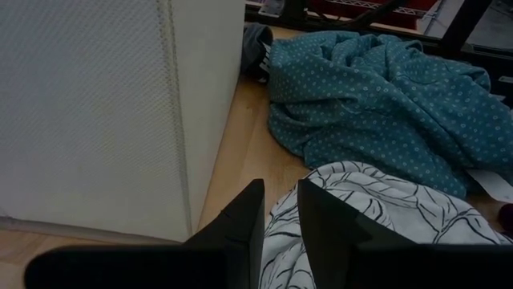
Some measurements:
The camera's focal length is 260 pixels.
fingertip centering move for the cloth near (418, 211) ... right by 11.5 cm, down by 6.1 cm
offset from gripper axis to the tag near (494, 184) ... right by 22.5 cm, down by 6.7 cm
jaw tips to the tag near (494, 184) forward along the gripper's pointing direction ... 13.4 cm
